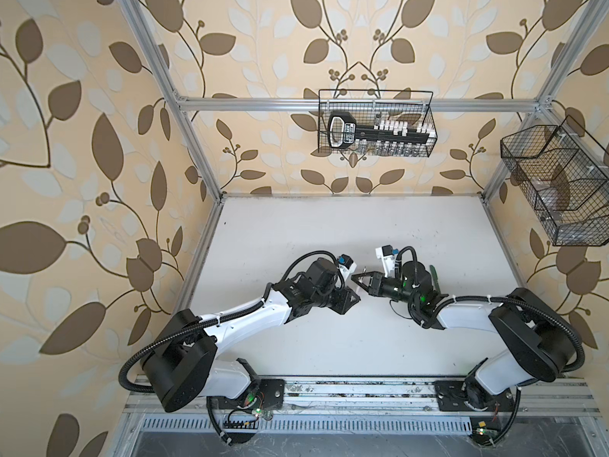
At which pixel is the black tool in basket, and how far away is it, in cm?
(343, 132), 85.4 cm
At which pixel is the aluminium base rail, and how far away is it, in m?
(313, 406), 0.738 m
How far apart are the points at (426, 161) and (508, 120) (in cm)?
30.2
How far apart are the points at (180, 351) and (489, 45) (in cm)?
106.2
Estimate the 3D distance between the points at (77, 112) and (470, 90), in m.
1.048
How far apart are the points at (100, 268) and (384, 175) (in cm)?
96.7
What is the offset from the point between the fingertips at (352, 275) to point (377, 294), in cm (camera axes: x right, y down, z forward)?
6.0, 3.6, -8.5
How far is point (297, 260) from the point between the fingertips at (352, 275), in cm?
17.6
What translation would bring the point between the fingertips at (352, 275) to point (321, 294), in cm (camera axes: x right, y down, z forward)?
-8.4, 1.5, -16.6
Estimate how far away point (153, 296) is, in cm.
85.3
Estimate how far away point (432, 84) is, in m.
0.893
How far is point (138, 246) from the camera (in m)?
0.782
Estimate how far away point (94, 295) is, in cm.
64.7
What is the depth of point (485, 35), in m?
0.790
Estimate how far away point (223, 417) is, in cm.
72.6
